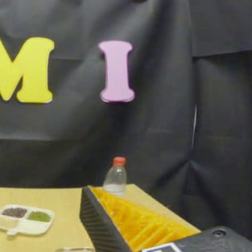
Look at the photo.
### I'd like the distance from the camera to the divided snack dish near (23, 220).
63.0 centimetres

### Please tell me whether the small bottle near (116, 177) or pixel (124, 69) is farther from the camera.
Pixel (124, 69)

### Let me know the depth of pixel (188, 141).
134.2 centimetres

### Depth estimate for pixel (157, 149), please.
128.6 centimetres

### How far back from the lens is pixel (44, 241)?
56.0 centimetres

